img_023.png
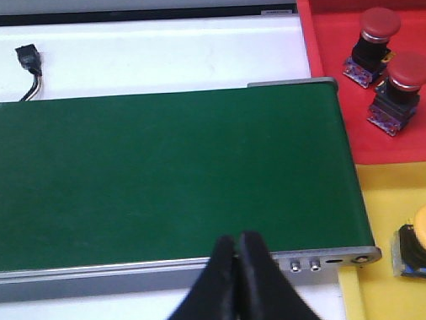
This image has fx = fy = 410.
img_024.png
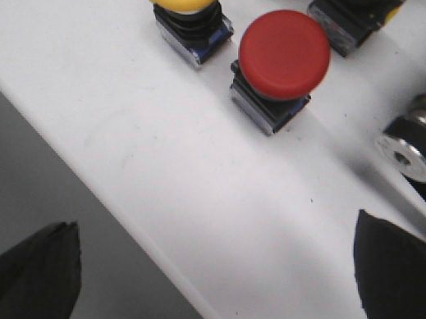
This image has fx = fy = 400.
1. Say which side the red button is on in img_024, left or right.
right
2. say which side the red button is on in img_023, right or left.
right
